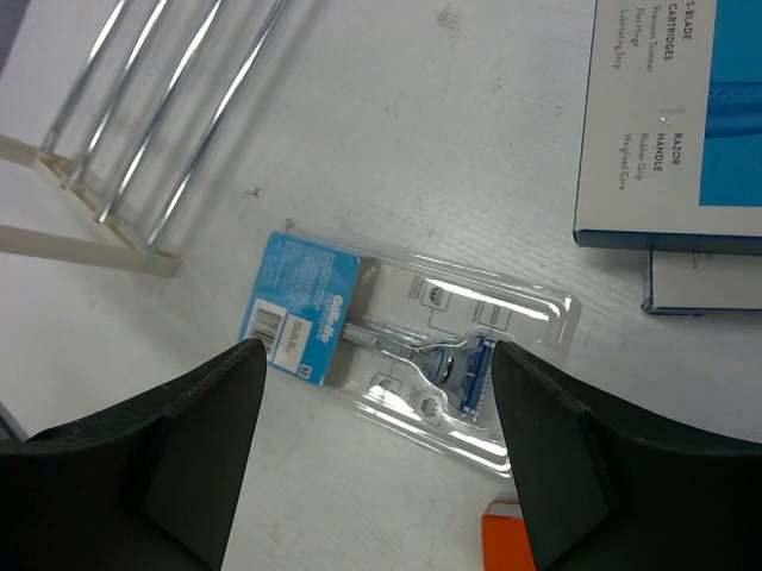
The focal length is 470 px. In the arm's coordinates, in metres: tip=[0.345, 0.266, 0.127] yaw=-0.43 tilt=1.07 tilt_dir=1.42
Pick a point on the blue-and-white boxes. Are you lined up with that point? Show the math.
Blue-and-white boxes: pixel (656, 131)
Spot straight below the gripper: (465, 344)
Error right in the picture ≈ 0.089 m
Error up in the picture ≈ 0.079 m
Picture right, in the arm's axes = (cos(yaw), sin(yaw)) = (cos(-0.43), sin(-0.43)) = (0.909, -0.417)
Picture up, in the arm's axes = (-sin(yaw), cos(yaw)) = (0.417, 0.909)
Move = error right * picture right + error up * picture up = 0.089 * (0.909, -0.417) + 0.079 * (0.417, 0.909) = (0.114, 0.035) m
Goal = tip + move = (0.345, 0.266) + (0.114, 0.035) = (0.459, 0.301) m
Distance to move = sqrt(0.114^2 + 0.035^2) = 0.119 m
Lined up (within 0.02 m)? 0.119 >= 0.02, so no
